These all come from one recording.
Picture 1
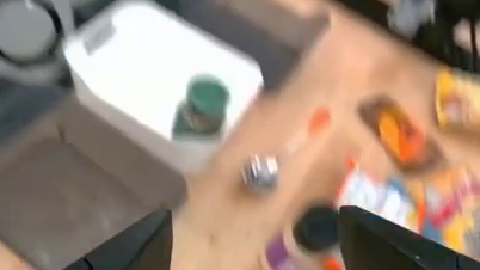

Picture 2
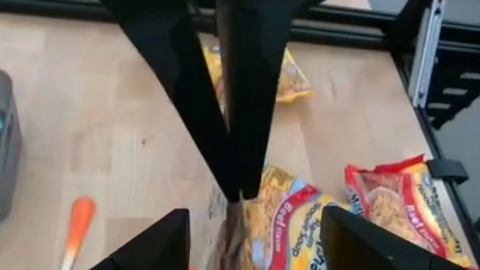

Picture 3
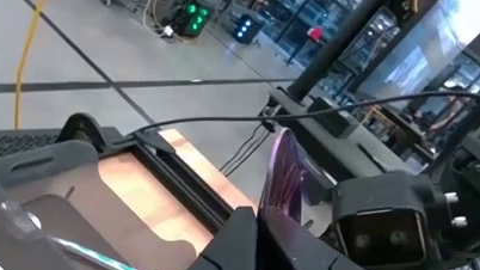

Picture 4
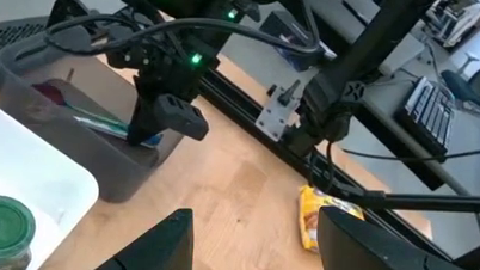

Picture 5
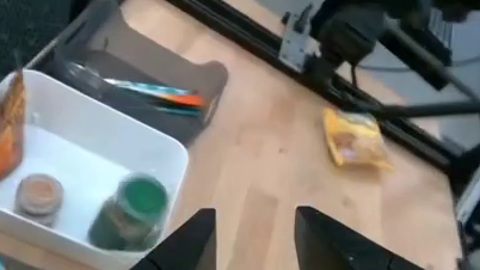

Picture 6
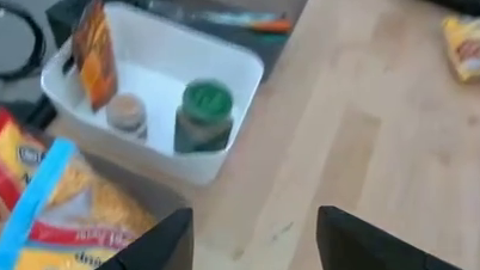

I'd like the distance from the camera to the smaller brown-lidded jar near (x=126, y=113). 38cm
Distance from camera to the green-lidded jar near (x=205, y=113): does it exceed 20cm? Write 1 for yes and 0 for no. 1
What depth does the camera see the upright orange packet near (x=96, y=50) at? 38cm
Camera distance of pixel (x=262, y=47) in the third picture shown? 522cm
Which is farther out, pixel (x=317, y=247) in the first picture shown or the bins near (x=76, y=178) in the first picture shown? the bins near (x=76, y=178) in the first picture shown
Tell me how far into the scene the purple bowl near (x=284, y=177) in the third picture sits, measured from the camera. 12cm
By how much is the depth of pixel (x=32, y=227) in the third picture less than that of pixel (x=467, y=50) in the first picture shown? 37cm
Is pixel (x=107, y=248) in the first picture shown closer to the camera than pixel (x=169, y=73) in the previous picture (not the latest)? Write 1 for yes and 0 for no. 1
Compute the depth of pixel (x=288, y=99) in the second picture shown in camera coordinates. 49cm
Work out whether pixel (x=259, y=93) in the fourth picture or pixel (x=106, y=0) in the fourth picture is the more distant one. pixel (x=106, y=0) in the fourth picture
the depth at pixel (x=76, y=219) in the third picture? 44cm
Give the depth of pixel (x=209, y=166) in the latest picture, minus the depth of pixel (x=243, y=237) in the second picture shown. 26cm
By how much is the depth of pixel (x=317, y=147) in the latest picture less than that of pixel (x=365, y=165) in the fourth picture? 36cm
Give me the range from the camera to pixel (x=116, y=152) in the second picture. 42cm
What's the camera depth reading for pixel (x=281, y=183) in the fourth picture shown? 62cm
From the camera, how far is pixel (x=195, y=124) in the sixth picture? 34cm
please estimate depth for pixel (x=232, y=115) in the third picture 379cm
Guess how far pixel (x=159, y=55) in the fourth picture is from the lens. 39cm
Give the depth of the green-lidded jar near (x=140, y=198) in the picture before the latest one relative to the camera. 32cm
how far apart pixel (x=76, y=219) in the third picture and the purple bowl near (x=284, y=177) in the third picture 39cm
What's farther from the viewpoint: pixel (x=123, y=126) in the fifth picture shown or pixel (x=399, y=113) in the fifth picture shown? pixel (x=399, y=113) in the fifth picture shown
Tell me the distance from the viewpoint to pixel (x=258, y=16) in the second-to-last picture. 81cm
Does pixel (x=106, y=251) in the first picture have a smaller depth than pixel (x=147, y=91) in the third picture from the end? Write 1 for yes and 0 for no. 1
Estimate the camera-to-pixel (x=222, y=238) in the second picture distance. 11cm
